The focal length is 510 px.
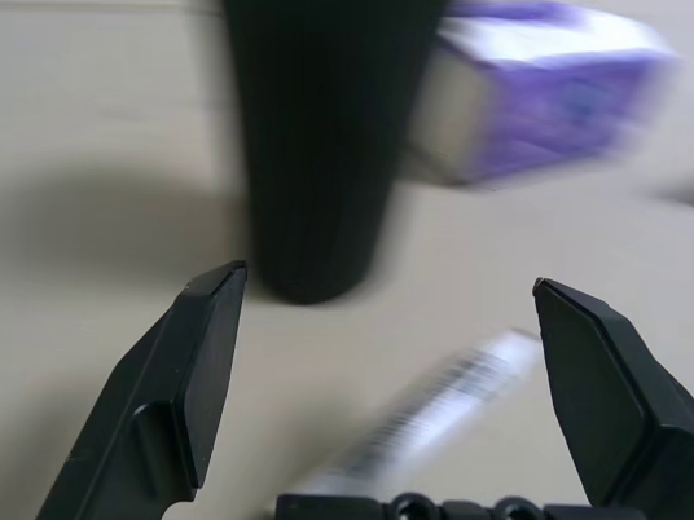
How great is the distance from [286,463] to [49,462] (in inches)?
2.70

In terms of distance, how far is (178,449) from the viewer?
8.3cm

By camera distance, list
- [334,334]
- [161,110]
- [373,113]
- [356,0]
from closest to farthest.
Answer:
[356,0] < [373,113] < [334,334] < [161,110]

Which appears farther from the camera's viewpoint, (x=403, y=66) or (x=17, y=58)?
(x=17, y=58)

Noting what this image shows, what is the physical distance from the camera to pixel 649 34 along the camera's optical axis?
0.386 metres

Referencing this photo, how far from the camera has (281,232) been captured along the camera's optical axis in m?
0.170

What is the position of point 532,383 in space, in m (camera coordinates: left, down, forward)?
(-0.063, 0.042, 0.171)

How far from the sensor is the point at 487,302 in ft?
0.644

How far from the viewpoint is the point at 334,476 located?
146mm

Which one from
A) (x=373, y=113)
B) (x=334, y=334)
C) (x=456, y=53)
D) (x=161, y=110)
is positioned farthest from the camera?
(x=161, y=110)

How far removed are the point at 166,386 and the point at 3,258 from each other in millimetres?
163

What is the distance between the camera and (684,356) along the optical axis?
182mm

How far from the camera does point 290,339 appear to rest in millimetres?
180

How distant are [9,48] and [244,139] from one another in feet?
0.929

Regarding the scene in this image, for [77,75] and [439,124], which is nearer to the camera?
[439,124]

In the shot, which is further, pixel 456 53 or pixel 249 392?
pixel 456 53

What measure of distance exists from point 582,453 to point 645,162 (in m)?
0.221

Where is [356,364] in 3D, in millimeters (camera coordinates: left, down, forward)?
(-3, 36, 174)

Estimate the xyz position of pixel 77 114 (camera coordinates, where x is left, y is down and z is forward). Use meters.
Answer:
(0.148, -0.080, 0.277)

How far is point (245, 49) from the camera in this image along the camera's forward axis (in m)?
0.124

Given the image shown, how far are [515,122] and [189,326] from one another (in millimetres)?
201

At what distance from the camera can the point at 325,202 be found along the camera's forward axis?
16.3cm

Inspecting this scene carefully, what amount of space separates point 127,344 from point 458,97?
0.175 m
